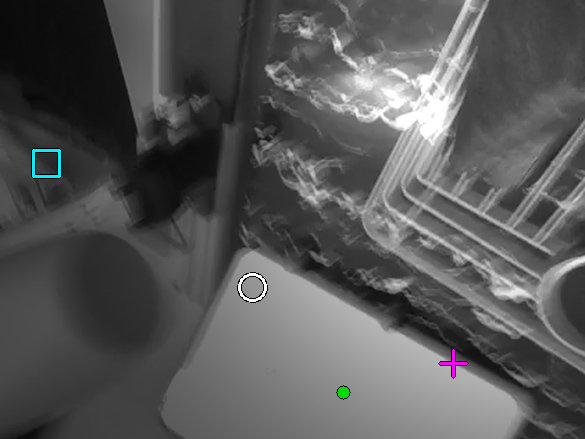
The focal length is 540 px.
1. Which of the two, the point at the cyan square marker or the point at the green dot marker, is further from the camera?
The point at the cyan square marker
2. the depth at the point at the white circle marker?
~29.5 inches
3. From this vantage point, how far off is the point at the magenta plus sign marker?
~26.4 inches
